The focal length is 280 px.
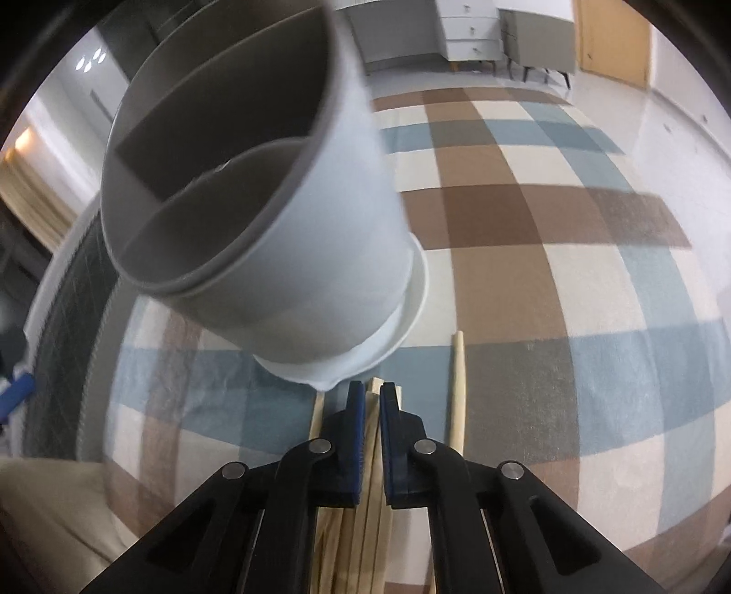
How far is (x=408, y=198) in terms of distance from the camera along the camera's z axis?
0.665ft

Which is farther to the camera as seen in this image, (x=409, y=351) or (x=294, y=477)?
(x=409, y=351)

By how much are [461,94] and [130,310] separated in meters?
0.524

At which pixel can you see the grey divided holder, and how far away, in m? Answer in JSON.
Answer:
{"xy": [274, 229], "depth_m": 0.059}

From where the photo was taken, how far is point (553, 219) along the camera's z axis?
0.530ft

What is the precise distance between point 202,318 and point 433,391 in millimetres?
109

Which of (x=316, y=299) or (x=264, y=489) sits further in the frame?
(x=316, y=299)

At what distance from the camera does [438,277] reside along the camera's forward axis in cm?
16.5

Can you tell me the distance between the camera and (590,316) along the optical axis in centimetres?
12.8

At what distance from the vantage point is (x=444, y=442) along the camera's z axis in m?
0.123

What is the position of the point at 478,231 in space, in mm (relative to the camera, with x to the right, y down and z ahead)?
(70, -57, 172)

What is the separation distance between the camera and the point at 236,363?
0.579 ft

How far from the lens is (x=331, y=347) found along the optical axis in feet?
0.397

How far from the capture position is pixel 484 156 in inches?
8.19

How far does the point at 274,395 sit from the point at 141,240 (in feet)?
0.382

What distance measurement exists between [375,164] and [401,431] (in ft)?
0.281

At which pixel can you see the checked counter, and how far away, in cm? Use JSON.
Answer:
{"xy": [548, 274], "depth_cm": 14.6}

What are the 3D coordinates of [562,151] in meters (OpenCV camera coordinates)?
(0.183, -0.160, 0.191)

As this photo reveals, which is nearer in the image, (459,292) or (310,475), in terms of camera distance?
(310,475)
